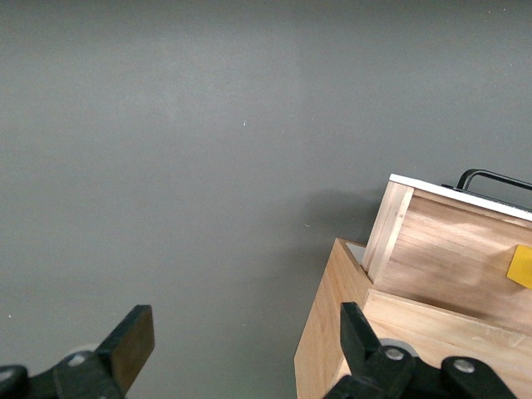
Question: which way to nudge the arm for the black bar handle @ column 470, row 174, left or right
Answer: right

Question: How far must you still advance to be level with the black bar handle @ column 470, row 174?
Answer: 233 mm

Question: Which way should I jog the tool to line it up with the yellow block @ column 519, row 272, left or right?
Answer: right

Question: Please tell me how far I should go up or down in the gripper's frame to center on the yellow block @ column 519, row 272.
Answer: down 50 mm

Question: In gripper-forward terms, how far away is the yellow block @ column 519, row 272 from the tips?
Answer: 251 mm

